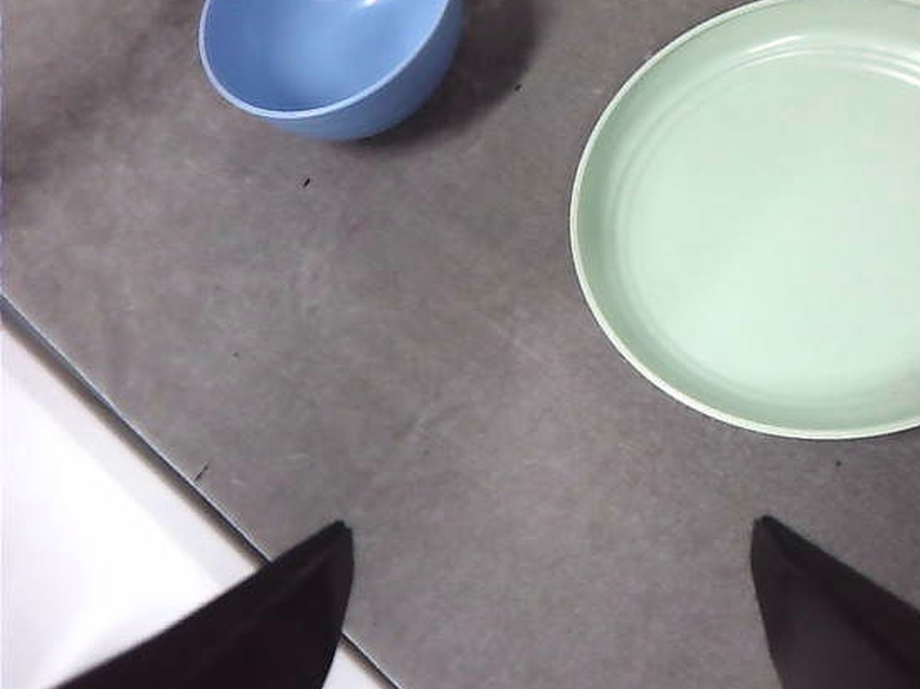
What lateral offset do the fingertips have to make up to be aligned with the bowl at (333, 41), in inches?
left: 4.8 in
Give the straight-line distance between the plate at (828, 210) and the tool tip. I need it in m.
0.255 m
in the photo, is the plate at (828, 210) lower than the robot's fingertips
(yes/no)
no
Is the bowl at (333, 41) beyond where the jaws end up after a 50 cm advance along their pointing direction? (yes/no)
no
